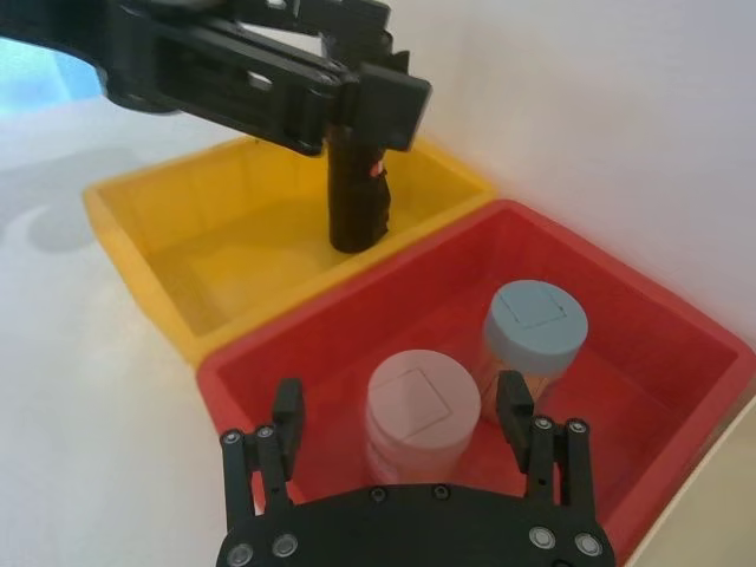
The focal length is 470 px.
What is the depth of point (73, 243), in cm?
38.2
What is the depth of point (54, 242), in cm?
38.2
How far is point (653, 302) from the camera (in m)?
0.274
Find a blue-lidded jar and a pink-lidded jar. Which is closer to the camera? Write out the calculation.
Blue-lidded jar: at (534, 325), depth ≈ 23.6 cm
Pink-lidded jar: at (424, 408), depth ≈ 20.0 cm
Compare the depths: 20.0 < 23.6
Closer: pink-lidded jar
